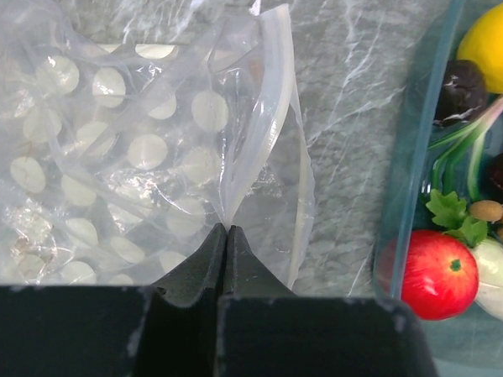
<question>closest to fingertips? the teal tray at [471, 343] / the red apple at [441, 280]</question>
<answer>The red apple.</answer>
